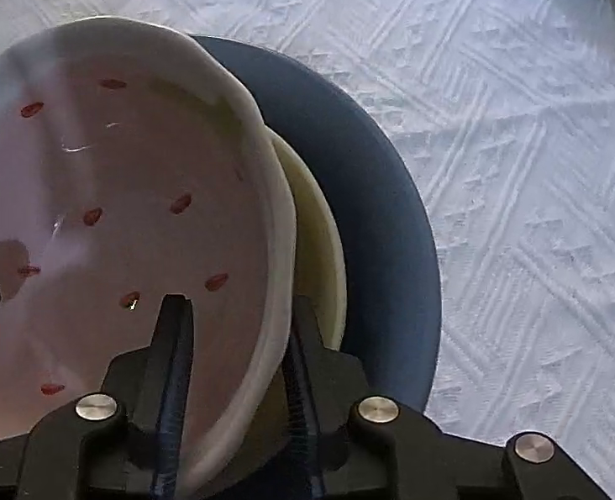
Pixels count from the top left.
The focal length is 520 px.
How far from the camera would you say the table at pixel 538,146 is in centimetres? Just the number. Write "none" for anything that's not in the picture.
21.1
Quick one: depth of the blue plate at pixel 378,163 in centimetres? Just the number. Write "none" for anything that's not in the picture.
12.5
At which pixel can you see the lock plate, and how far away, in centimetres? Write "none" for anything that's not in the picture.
none
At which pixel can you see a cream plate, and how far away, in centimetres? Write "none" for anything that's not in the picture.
315,230, 12.0 cm
